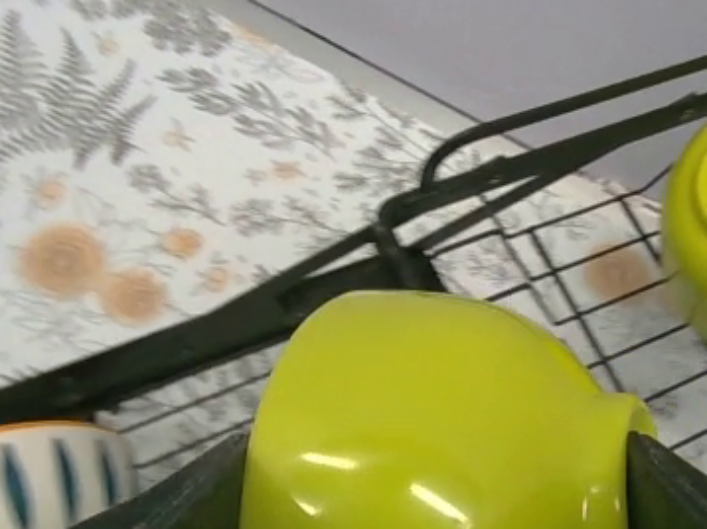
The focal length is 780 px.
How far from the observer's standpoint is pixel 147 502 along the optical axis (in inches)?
4.18

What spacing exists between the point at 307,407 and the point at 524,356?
0.045m

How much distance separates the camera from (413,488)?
11.8 cm

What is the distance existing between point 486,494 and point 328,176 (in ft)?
1.098

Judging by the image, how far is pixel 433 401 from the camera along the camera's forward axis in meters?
0.133

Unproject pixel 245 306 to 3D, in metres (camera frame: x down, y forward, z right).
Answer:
(0.017, 0.315, -0.042)

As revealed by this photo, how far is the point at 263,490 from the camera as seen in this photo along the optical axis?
125mm

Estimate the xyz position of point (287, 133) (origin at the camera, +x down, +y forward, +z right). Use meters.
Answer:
(-0.072, 0.453, -0.036)

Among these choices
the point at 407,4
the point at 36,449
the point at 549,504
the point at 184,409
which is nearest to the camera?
the point at 549,504

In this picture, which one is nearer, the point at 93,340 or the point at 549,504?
the point at 549,504

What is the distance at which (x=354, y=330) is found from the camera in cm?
14.9

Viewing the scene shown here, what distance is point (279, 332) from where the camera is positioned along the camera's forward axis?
13.71 inches

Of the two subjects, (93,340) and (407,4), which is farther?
(407,4)

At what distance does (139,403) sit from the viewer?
37.1 cm

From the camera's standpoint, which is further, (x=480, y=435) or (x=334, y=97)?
(x=334, y=97)

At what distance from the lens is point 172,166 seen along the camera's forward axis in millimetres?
437

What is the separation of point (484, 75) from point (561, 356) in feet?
1.092

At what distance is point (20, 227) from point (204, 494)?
338 mm

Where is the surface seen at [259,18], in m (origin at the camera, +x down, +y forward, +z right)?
(-0.150, 0.509, -0.056)

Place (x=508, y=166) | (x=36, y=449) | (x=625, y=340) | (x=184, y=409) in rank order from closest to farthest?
(x=36, y=449) → (x=508, y=166) → (x=184, y=409) → (x=625, y=340)

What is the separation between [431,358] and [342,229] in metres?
0.286

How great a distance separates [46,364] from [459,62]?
0.278m

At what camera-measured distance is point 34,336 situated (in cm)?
38.5
